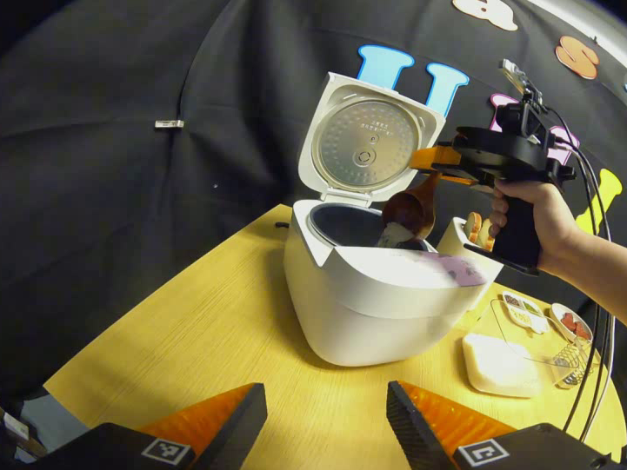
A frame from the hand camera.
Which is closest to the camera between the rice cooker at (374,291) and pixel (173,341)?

The rice cooker at (374,291)

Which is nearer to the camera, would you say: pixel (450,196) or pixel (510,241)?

Pixel (510,241)

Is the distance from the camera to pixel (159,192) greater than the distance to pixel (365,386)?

Yep

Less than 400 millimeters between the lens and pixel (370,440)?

Yep

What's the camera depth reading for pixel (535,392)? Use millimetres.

299 millimeters

